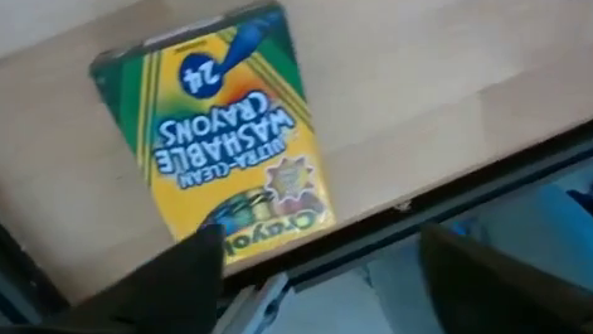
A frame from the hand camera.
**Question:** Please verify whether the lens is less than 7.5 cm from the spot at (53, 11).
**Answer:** no

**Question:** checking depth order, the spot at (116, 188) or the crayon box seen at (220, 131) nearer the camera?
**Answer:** the crayon box seen at (220, 131)

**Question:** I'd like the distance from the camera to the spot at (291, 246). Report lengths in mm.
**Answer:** around 234 mm

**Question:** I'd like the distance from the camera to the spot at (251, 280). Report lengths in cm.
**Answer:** around 23 cm

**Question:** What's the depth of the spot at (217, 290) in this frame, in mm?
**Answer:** around 93 mm

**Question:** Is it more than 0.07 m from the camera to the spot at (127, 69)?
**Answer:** yes

